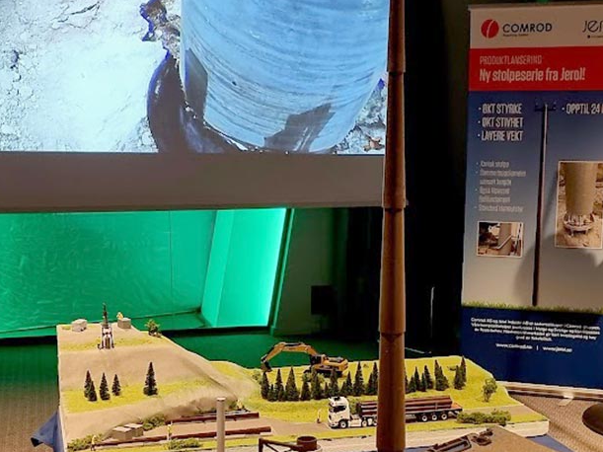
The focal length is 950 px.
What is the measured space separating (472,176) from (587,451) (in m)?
1.52

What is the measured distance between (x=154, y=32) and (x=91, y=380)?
316 centimetres

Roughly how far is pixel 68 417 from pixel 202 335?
3.92m

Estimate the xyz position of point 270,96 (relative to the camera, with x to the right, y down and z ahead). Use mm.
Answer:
(-172, -754, 5614)

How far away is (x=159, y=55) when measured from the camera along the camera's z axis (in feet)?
17.8

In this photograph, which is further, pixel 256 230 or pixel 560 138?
pixel 256 230

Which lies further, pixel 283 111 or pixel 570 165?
pixel 283 111

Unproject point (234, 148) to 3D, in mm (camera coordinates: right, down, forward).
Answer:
(-383, -444, 5564)

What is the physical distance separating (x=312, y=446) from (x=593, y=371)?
10.2 ft

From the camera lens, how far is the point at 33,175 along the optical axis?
5.28 meters

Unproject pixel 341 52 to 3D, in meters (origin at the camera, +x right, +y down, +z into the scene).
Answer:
(0.25, -1.03, 5.71)

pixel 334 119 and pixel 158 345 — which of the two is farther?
pixel 334 119

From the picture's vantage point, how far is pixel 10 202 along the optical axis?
528cm

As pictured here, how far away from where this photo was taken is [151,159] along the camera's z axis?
17.8 feet

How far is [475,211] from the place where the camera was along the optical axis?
4745 mm

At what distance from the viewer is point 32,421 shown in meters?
4.48

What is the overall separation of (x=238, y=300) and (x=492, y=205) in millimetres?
2309

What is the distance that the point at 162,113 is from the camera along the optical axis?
5461 mm

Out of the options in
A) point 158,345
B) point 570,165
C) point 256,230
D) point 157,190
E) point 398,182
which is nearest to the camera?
point 398,182

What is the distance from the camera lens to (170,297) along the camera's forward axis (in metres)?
6.60

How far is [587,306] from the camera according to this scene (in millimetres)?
4558

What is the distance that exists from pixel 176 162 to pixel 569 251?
2269mm

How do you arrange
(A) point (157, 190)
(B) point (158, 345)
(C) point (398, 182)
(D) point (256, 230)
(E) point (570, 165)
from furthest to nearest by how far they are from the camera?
(D) point (256, 230), (A) point (157, 190), (E) point (570, 165), (B) point (158, 345), (C) point (398, 182)
